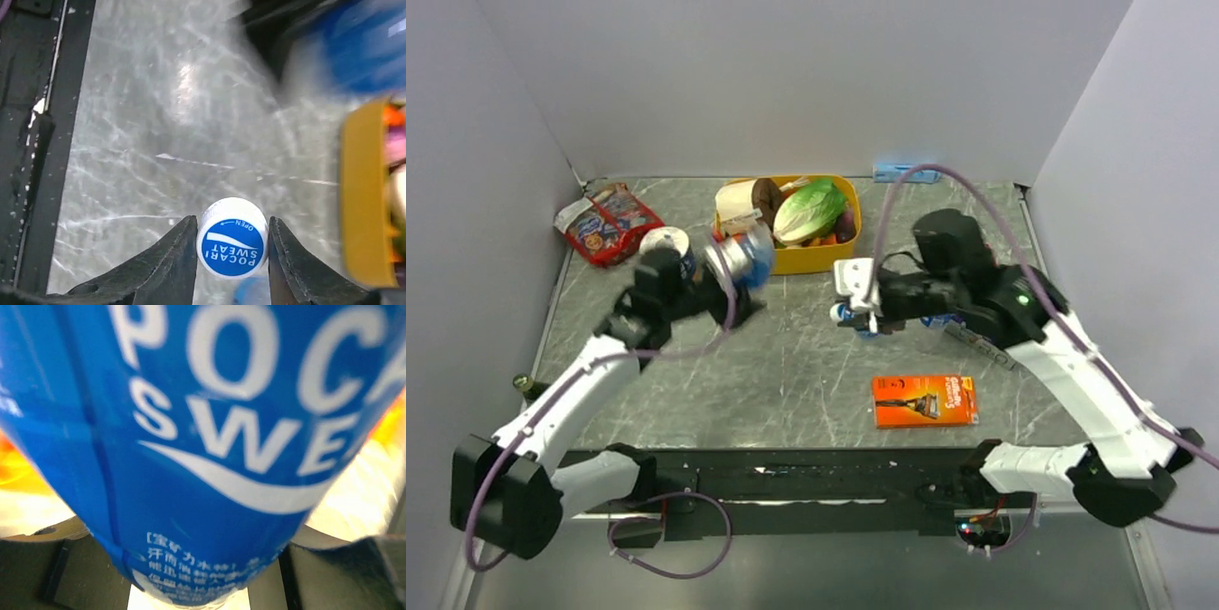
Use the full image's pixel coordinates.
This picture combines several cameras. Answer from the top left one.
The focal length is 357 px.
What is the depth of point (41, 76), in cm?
43.1
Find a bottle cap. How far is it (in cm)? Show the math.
Pixel: (231, 249)
Edges: (231, 197), (231, 279)
Size in the image = 279 - 197 = 82 px
Physical size: about 3.2 cm
Distance = focal length * physical size / size in the image = 357 * 3.2 / 82 = 13.9 cm
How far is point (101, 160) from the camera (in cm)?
44.6
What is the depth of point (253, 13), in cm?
26.8
